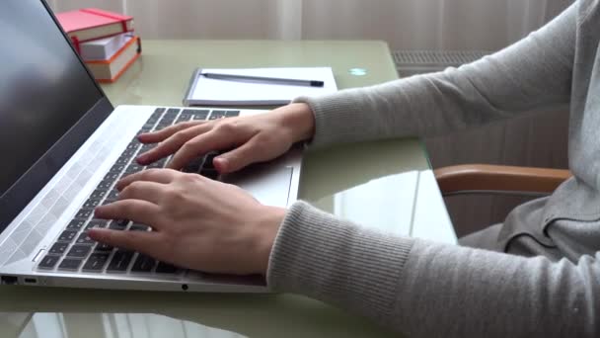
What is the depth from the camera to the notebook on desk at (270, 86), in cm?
94.7
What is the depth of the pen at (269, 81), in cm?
96.8
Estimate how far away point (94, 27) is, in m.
1.017
